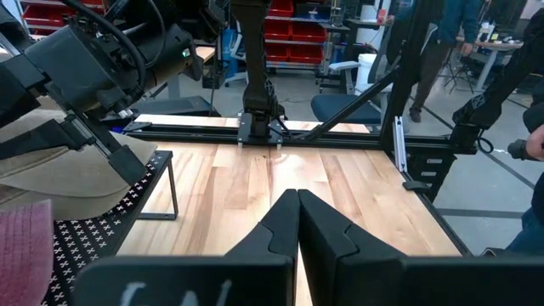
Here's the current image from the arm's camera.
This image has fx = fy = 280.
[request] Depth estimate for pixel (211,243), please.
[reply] About 46.7 centimetres.
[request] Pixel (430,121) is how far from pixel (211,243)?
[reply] About 336.5 centimetres.
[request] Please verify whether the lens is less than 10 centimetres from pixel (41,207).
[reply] No.
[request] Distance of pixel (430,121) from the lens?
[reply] About 317.4 centimetres.
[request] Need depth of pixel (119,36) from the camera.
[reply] About 23.3 centimetres.
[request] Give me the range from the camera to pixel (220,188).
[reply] About 60.1 centimetres.
